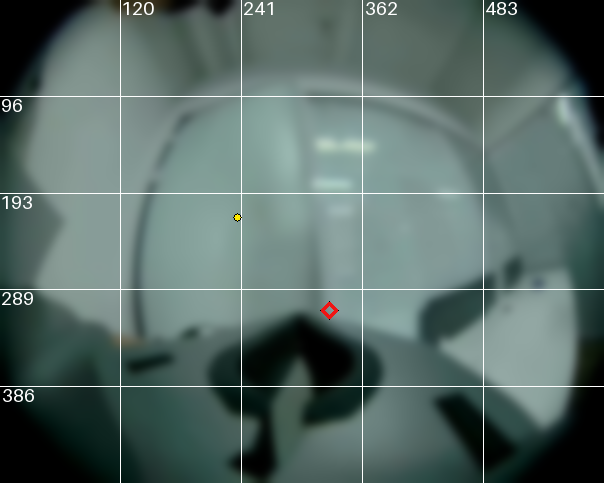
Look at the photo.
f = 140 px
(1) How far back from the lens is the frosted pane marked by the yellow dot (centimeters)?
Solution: 53.7 centimeters
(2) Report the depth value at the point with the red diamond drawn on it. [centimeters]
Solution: 44.5 centimeters
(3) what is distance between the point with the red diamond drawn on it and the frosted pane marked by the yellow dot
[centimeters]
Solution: 49.0 centimeters
